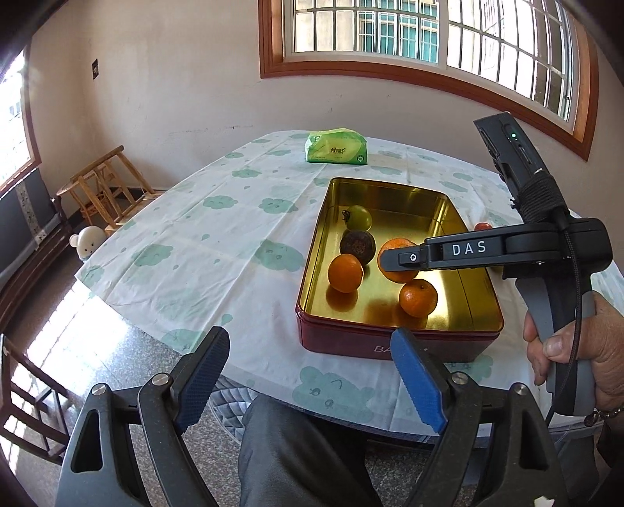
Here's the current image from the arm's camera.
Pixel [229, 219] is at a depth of 342 mm.
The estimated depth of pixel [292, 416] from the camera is 204 mm.
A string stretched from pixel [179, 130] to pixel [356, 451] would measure 1653 mm.
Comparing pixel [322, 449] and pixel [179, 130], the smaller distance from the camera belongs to pixel [322, 449].
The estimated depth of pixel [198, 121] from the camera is 1080 mm.
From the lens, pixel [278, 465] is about 164 mm away.
